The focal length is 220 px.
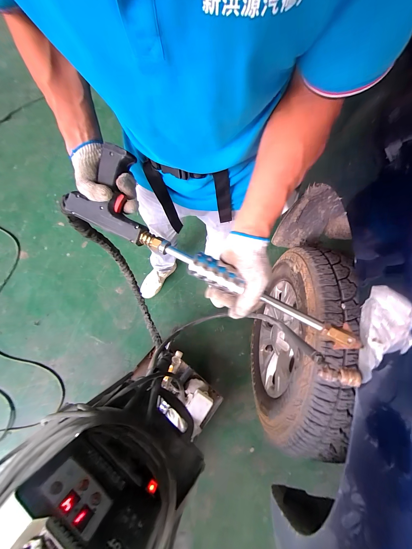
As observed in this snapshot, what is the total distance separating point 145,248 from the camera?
4.519 feet

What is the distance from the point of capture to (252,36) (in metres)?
0.18

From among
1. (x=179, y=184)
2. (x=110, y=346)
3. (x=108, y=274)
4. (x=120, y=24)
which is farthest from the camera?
(x=108, y=274)

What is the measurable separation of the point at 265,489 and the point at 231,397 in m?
0.43

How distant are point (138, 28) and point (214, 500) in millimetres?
1431

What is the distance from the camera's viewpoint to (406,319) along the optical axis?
272 millimetres

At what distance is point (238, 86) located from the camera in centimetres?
22.3

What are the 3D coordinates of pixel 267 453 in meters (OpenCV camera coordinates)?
(0.317, 0.925, 1.115)

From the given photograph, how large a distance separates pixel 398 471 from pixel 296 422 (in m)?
0.34

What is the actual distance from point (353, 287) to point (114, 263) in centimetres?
123.6

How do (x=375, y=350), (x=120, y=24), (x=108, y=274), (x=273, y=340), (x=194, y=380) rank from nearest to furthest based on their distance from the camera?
(x=120, y=24)
(x=375, y=350)
(x=273, y=340)
(x=194, y=380)
(x=108, y=274)

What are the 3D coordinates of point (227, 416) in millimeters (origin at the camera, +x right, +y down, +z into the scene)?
(103, 672, 1020)

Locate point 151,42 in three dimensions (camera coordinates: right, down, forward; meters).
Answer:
(-0.048, -0.202, 0.188)

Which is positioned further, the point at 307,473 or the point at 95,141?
the point at 307,473

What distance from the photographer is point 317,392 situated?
0.51 m

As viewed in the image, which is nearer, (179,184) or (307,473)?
(179,184)

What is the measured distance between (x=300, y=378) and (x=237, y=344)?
0.65 meters

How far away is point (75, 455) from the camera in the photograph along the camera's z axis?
38.8cm

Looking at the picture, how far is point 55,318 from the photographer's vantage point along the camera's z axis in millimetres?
1150

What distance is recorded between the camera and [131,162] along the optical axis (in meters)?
0.39

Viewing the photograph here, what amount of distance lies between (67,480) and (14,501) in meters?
0.07

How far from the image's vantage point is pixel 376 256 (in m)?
0.55

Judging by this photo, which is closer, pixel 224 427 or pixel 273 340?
pixel 273 340
